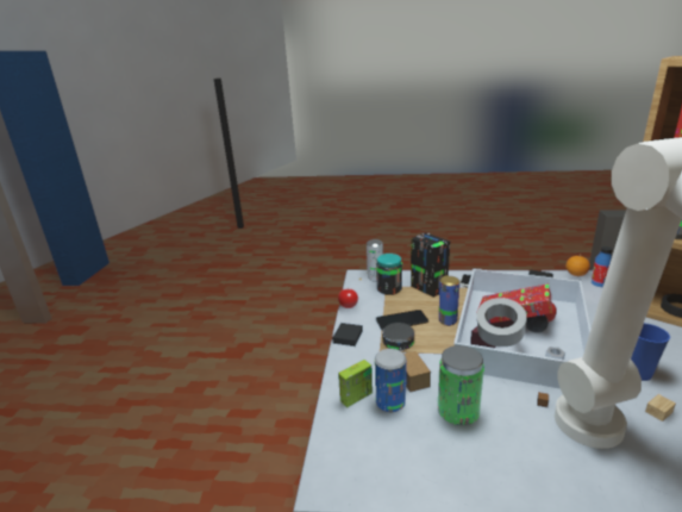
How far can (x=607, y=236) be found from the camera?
2.382 meters

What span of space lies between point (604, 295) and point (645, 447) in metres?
0.329

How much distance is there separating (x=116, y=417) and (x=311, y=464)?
159.5cm

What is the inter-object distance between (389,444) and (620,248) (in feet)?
1.790

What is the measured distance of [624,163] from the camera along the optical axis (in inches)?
25.63

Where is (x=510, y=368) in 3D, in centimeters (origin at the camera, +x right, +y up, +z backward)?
(38.5, -25.6, -100.8)

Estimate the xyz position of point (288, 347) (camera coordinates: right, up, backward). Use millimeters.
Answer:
(-286, -503, -2477)

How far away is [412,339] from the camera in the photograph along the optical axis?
1.141 m

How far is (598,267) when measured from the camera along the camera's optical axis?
136.0cm

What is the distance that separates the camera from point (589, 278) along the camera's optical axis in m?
1.433

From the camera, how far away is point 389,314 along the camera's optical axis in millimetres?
1285

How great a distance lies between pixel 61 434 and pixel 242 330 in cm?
98.3

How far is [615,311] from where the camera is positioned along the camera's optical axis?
733 millimetres

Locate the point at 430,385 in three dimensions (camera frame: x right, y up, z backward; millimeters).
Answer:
(203, -293, -1011)

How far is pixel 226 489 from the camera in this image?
5.523 ft

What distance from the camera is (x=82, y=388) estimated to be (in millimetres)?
2263

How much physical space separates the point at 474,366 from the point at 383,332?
33.7 cm
